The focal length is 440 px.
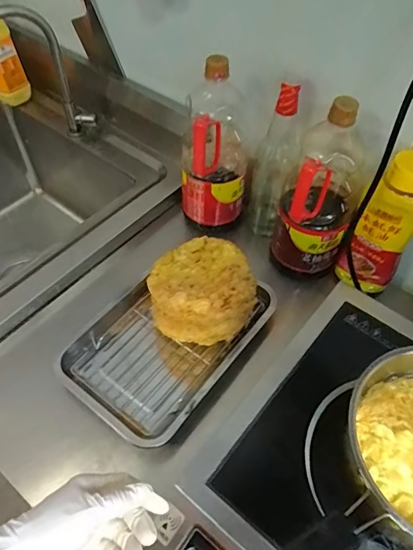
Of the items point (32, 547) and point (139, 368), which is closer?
point (32, 547)

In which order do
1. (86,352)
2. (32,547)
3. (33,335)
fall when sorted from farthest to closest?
(33,335), (86,352), (32,547)

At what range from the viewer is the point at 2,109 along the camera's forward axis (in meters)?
1.088

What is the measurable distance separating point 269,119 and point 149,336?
1.272 ft

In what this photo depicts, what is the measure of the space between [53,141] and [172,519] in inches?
39.96

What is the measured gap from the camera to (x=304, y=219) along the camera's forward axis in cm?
66.6

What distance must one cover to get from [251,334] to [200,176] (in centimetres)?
28.3

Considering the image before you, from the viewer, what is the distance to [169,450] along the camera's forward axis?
59.6 centimetres

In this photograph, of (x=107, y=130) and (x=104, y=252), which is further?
(x=107, y=130)

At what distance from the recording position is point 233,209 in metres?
0.799

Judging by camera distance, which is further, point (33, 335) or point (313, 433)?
point (33, 335)

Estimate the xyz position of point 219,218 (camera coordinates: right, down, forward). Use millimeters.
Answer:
(24, -104, 808)

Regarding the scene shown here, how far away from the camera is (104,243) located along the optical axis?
2.539ft

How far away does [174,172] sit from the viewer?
2.863ft

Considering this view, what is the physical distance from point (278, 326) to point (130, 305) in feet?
0.883

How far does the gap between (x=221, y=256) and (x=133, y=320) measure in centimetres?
17.5

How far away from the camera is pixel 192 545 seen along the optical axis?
0.439 meters

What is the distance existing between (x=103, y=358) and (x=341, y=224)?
1.349 feet

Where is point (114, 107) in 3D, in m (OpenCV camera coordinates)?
(-0.202, -0.366, 0.961)

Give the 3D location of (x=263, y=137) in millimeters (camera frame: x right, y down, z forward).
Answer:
(92, -221, 705)

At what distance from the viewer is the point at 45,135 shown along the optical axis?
115.7 centimetres

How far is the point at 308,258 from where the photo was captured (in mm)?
715

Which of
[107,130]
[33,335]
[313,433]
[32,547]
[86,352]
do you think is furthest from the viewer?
[107,130]
